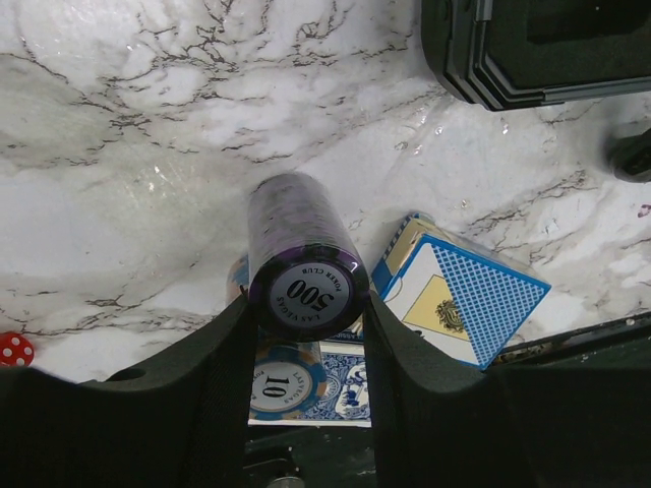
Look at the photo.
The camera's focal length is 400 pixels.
- What is the distance that the fingertips are from the red die at 16,350, in cm?
- 15.8 cm
